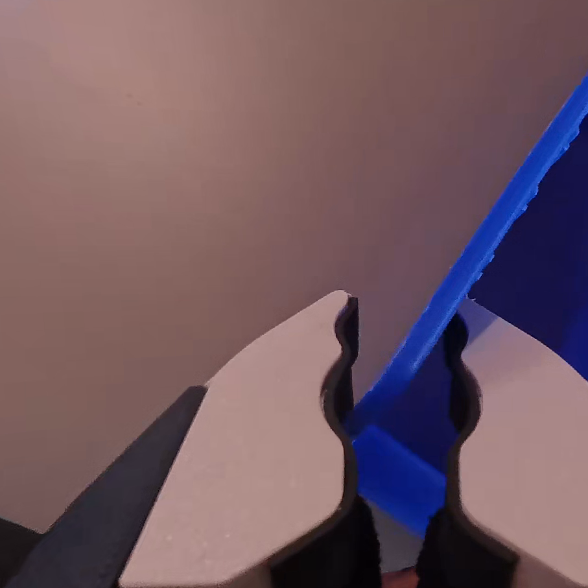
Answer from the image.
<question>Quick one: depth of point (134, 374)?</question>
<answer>Close to 0.18 meters.</answer>
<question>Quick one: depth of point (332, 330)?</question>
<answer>Close to 0.11 meters.</answer>
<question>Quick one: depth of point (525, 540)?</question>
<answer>Close to 0.06 meters.</answer>
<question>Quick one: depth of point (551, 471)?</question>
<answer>Close to 0.07 meters.</answer>
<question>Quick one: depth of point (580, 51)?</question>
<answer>Close to 0.23 meters.</answer>
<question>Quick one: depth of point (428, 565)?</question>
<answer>Close to 0.16 meters.</answer>
